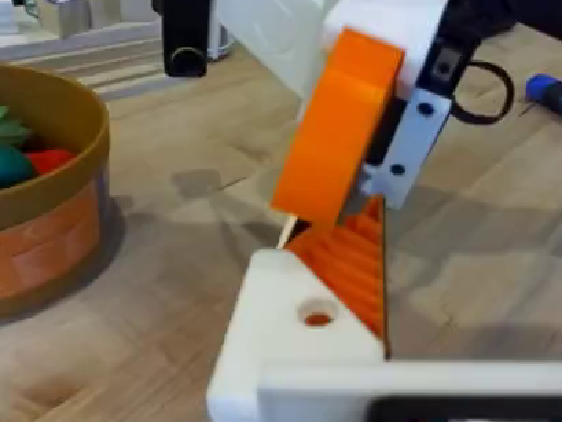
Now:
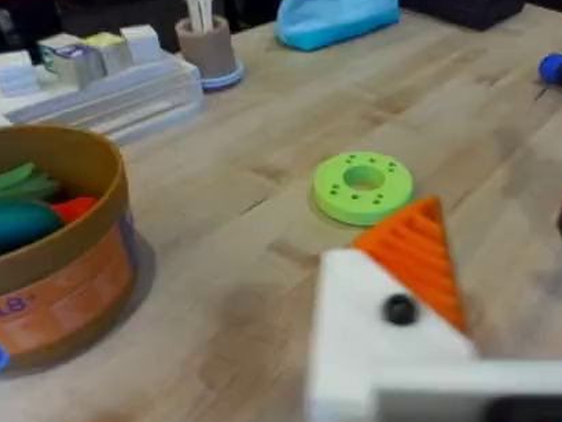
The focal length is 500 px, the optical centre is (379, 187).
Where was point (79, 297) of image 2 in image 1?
[44, 252]
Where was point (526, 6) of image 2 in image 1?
[518, 25]
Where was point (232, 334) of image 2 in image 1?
[200, 310]
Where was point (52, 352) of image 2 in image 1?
[6, 308]
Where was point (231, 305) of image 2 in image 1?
[201, 281]
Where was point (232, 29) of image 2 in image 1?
hidden
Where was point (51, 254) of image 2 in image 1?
[22, 203]
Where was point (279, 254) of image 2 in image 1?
[255, 235]
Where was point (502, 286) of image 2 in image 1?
[475, 292]
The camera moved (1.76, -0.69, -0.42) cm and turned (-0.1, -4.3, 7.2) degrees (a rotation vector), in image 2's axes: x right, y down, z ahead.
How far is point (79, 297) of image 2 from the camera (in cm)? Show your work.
Match in image 1: (44, 252)
Lens distortion: small
With the camera's turn undone = (44, 252) rotated by (0.1, 4.3, -7.2) degrees = (106, 286)
Disparity in x = 106 - 79 = 27 px
Pixels from centre = 106 - 379 = -273 px
Depth = (focal length * move right - pixels from centre * move ahead) / disparity = (500 * 1.76 - (-273) * (-0.42)) / 27 = (880 - 114.66) / 27 = 765.34 / 27 = 28.3 cm
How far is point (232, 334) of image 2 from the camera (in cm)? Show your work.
Match in image 1: (200, 310)
Lens distortion: small
With the camera's turn undone = (200, 310) rotated by (0.1, 4.3, -7.2) degrees = (257, 325)
Disparity in x = 257 - 232 = 25 px
Pixels from centre = 257 - 379 = -122 px
Depth = (focal length * move right - pixels from centre * move ahead) / disparity = (500 * 1.76 - (-122) * (-0.42)) / 25 = (880 - 51.24) / 25 = 828.76 / 25 = 33.2 cm
